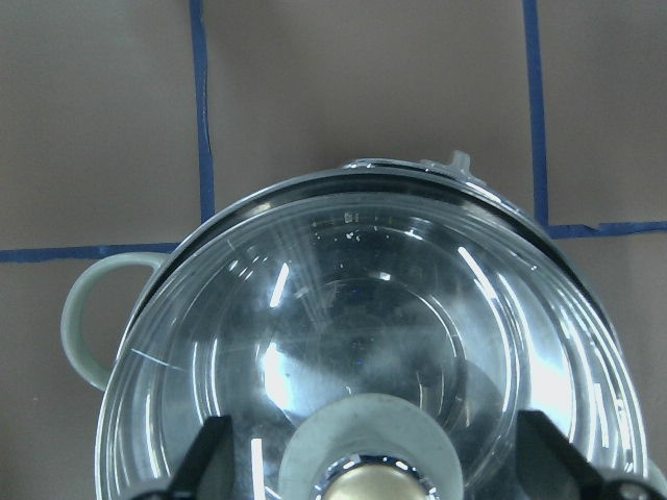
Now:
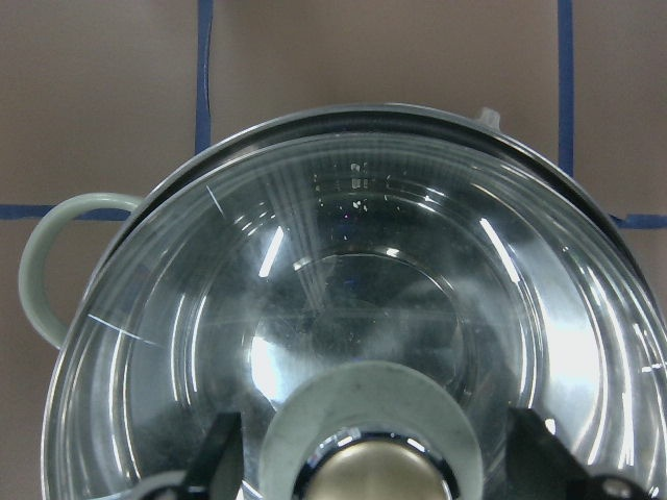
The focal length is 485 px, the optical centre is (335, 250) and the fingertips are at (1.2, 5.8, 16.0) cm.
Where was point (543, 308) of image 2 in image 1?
[522, 318]
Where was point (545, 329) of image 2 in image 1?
[525, 336]
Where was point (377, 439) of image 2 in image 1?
[372, 463]
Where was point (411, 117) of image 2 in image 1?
[390, 176]
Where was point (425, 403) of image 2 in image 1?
[412, 426]
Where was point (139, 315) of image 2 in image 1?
[169, 346]
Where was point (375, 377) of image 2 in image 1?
[370, 407]
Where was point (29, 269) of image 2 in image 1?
[70, 323]
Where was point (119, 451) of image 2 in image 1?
[155, 460]
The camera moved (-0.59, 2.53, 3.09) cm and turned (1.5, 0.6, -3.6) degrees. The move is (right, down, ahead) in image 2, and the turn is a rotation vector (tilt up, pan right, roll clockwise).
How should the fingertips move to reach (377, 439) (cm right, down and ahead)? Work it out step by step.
Match in image 1: (372, 463)
Lens distortion: small
Without the rotation = (372, 463) rotated by (-1.5, -0.6, 3.6) degrees = (353, 480)
Disparity in y = 480 - 439 = 41 px
Pixels from centre = 480 - 250 = 230 px
Depth = (focal length · move down - pixels from centre · move ahead) / disparity = (485 · 2.53 - 230 · 3.09) / 41 = (1227.05 - 710.7) / 41 = 516.35 / 41 = 12.6 cm
Right of the camera = (x - centre x) · depth / focal length = (377 - 335) · 12.6 / 485 = 1.1 cm
Down from the camera = (y - centre y) · depth / focal length = (439 - 250) · 12.6 / 485 = 4.9 cm
From the fingertips = (right, down, depth) - fingertips = (1.1, 4.9, 12.6) - (1.2, 5.8, 16.0) = (-0.1, -0.9, -3.4) cm
Between the fingers? maybe
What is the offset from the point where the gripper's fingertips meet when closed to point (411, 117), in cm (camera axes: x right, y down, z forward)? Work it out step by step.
Match in image 1: (390, 176)
Lens distortion: small
Without the rotation = (390, 176) rotated by (-1.5, -0.6, 3.6) degrees = (389, 192)
Disparity in y = 192 - 117 = 75 px
Pixels from centre = 192 - 250 = -58 px
Depth = (focal length · move down - pixels from centre · move ahead) / disparity = (485 · 2.53 - (-58) · 3.09) / 75 = (1227.05 - (-179.22)) / 75 = 1406.27 / 75 = 18.8 cm
Right of the camera = (x - centre x) · depth / focal length = (411 - 335) · 18.8 / 485 = 2.9 cm
Down from the camera = (y - centre y) · depth / focal length = (117 - 250) · 18.8 / 485 = -5.2 cm
From the fingertips = (right, down, depth) - fingertips = (2.9, -5.2, 18.8) - (1.2, 5.8, 16.0) = (1.7, -11.0, 2.8) cm
Between the fingers? no
